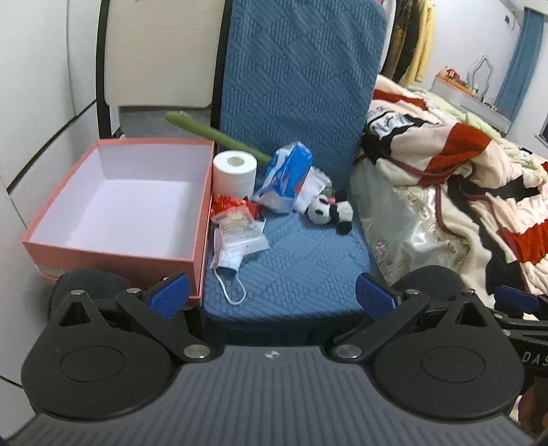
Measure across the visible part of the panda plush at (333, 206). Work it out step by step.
Real size ≈ 8.5 cm
Edge pixels: (327, 223), (340, 190)
Size in the image = sqrt((340 - 327)^2 + (223 - 190)^2) = 35 px
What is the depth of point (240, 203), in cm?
53.0
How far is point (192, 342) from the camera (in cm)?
6.2
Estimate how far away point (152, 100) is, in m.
0.525
